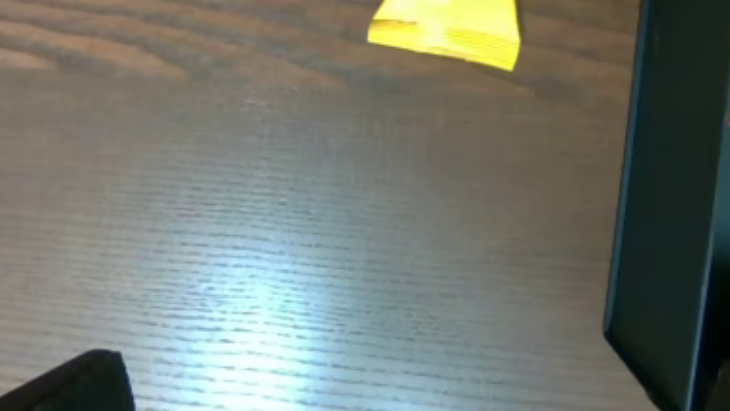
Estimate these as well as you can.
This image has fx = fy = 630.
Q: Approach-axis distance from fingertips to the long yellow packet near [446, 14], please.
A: 19 cm.
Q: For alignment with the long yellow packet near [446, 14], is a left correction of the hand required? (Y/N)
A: N.
